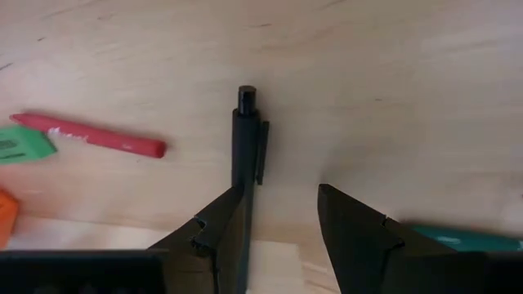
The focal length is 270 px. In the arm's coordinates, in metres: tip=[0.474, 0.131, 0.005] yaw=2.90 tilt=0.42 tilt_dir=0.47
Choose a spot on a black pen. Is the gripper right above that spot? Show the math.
Black pen: at (243, 155)
Spot straight below the gripper: (288, 183)
Gap right in the picture ~ -0.017 m
Gap up in the picture ~ 0.015 m
Picture right, in the arm's axes = (cos(yaw), sin(yaw)) = (cos(2.90), sin(2.90)) = (-0.971, 0.239)
Picture up, in the arm's axes = (-sin(yaw), cos(yaw)) = (-0.239, -0.971)
Move = gap right * picture right + gap up * picture up = -0.017 * (-0.971, 0.239) + 0.015 * (-0.239, -0.971) = (0.013, -0.019) m
Goal = tip + move = (0.474, 0.131) + (0.013, -0.019) = (0.487, 0.112) m
Length of the move = sqrt(0.013**2 + (-0.019)**2) = 0.023 m
Lined up (within 0.02 m)? 0.023 >= 0.02, so no
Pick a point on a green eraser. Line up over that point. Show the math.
Green eraser: at (20, 145)
Spot straight below the gripper: (288, 183)
Gap right in the picture ~ -0.152 m
Gap up in the picture ~ -0.007 m (measured parallel to the ground, though from here the point appears above the landing spot)
Picture right, in the arm's axes = (cos(yaw), sin(yaw)) = (cos(2.90), sin(2.90)) = (-0.971, 0.239)
Picture up, in the arm's axes = (-sin(yaw), cos(yaw)) = (-0.239, -0.971)
Move = gap right * picture right + gap up * picture up = -0.152 * (-0.971, 0.239) + (-0.007) * (-0.239, -0.971) = (0.149, -0.030) m
Goal = tip + move = (0.474, 0.131) + (0.149, -0.030) = (0.623, 0.101) m
Length of the move = sqrt(0.149**2 + (-0.030)**2) = 0.152 m
Lined up before the move (within 0.02 m)? 0.152 >= 0.02, so no
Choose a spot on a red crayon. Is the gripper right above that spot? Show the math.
Red crayon: at (91, 135)
Spot straight below the gripper: (288, 183)
Gap right in the picture ~ -0.096 m
Gap up in the picture ~ 0.009 m
Picture right, in the arm's axes = (cos(yaw), sin(yaw)) = (cos(2.90), sin(2.90)) = (-0.971, 0.239)
Picture up, in the arm's axes = (-sin(yaw), cos(yaw)) = (-0.239, -0.971)
Move = gap right * picture right + gap up * picture up = -0.096 * (-0.971, 0.239) + 0.009 * (-0.239, -0.971) = (0.091, -0.032) m
Goal = tip + move = (0.474, 0.131) + (0.091, -0.032) = (0.565, 0.099) m
Length of the move = sqrt(0.091**2 + (-0.032)**2) = 0.096 m
Lined up (within 0.02 m)? 0.096 >= 0.02, so no
